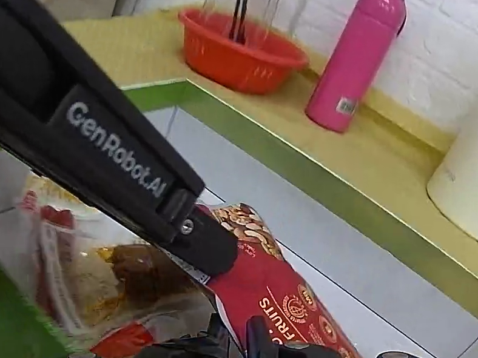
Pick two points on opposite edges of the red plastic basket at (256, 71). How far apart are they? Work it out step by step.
True span ≈ 14.3 cm
Edges: (184, 35), (290, 74)
Apparent span = √((290 − 184)² + (74 − 35)²) = 113 px
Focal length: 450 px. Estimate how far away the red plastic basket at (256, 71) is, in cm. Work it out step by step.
Distance from the camera = focal length × true span ÷ apparent span = 450 × 14.3 ÷ 113 = 56.9 cm
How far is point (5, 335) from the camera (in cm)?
15.5
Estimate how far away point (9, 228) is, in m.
0.235
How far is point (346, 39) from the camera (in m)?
0.532
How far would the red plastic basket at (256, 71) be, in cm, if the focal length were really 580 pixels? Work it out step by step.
Distance from the camera = focal length × true span ÷ apparent span = 580 × 14.3 ÷ 113 = 73.4 cm
